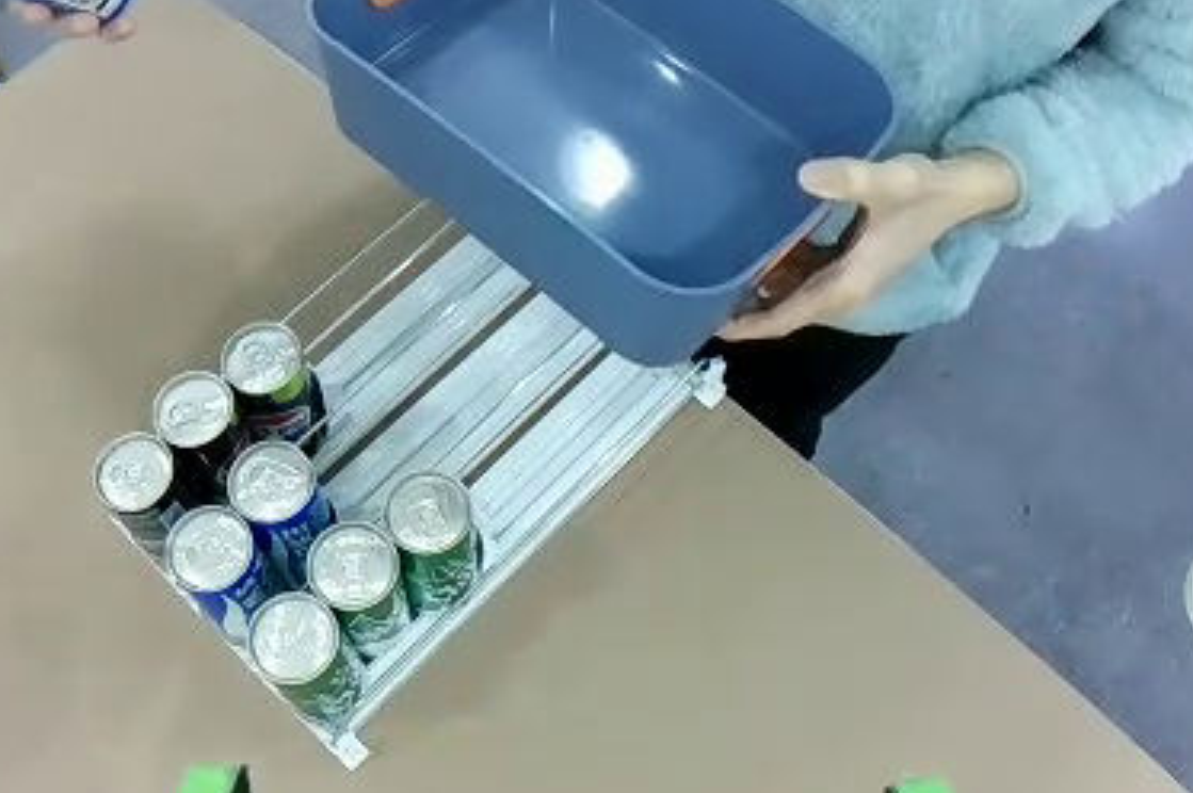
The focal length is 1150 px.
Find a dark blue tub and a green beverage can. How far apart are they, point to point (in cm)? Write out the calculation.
Dark blue tub: at (542, 55), depth ≈ 67.7 cm
Green beverage can: at (430, 519), depth ≈ 64.5 cm
Gap in the image plane ≈ 29.0 cm
Depth gap = 67.7 − 64.5 = 3.2 cm
Distance = √(gap in the image plane² + depth gap²) = √(29.0² + 3.2²) = 29.2 cm
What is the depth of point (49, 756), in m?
0.724
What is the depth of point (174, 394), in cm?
69.1
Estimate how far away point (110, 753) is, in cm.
72.7
